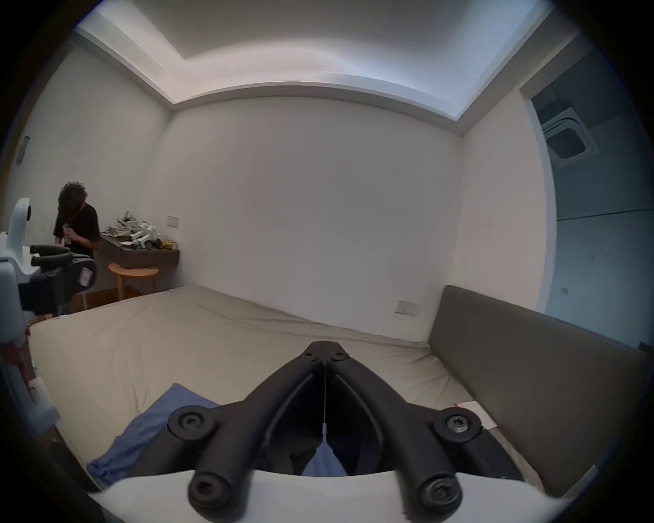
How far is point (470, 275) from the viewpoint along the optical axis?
105.2 cm

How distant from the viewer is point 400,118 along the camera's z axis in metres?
1.277

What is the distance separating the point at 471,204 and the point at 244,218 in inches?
68.54

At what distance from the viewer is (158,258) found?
3.970 feet

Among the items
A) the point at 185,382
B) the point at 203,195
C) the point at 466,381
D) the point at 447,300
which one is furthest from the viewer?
the point at 203,195

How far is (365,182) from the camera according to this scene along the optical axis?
52.29 inches

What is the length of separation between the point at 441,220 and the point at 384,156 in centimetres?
65.7

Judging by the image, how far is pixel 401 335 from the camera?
1353 mm

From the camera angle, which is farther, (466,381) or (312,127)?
(312,127)

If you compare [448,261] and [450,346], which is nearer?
[450,346]

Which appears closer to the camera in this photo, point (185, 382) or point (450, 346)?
point (185, 382)

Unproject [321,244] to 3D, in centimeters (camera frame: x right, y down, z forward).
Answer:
(-3.9, -12.3, 136.9)

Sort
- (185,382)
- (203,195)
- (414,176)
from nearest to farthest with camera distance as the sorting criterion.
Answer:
(185,382) < (414,176) < (203,195)

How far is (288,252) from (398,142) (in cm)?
123.1

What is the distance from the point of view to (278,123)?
134.6 cm

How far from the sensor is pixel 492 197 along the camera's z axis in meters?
0.896

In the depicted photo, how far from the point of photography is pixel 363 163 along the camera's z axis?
132.2 centimetres

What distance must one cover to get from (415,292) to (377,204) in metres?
0.709

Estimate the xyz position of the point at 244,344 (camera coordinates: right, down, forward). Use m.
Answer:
(-0.416, 0.413, 0.854)

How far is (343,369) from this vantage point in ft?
0.257

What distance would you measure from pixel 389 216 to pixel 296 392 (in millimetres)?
1397

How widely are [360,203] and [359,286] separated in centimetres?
59.3

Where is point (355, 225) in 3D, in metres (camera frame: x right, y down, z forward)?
(0.198, -0.258, 1.348)
